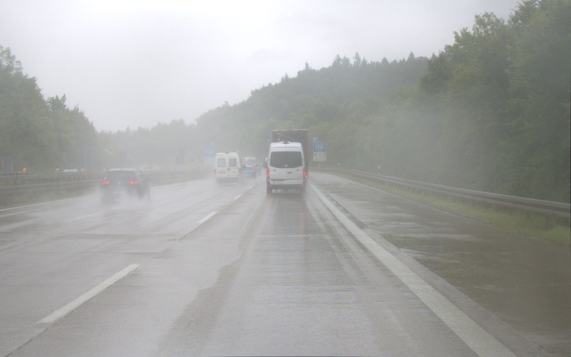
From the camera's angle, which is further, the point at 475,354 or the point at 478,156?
the point at 478,156

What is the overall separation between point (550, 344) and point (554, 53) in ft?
96.0

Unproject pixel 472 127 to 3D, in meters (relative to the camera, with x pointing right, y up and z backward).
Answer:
(10.34, 2.60, -55.85)

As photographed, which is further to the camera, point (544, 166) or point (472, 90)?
point (472, 90)

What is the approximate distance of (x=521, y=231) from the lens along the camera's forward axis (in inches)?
945

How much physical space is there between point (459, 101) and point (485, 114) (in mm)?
4956

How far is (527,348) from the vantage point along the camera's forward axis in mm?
8531

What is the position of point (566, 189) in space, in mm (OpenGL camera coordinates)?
(10460, -531, -37611)

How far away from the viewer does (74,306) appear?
36.1 feet

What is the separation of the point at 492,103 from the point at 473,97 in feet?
4.75

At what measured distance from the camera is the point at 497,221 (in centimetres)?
2680

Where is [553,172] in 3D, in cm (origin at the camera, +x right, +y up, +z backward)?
(1028, 9, -3886)

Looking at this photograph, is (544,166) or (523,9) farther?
(523,9)

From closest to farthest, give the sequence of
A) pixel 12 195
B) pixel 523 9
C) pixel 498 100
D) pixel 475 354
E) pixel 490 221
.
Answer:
pixel 475 354 → pixel 490 221 → pixel 12 195 → pixel 523 9 → pixel 498 100

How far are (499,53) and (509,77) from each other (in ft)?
4.16

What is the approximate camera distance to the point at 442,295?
39.1 feet

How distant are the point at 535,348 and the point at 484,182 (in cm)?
3973

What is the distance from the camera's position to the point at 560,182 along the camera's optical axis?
3684 centimetres

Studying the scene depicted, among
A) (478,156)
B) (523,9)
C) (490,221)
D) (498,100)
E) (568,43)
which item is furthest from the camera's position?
(478,156)

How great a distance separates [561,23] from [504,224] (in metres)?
14.1

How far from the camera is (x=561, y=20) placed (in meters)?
37.2

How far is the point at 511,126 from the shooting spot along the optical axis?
46260 millimetres

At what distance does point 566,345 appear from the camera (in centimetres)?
861
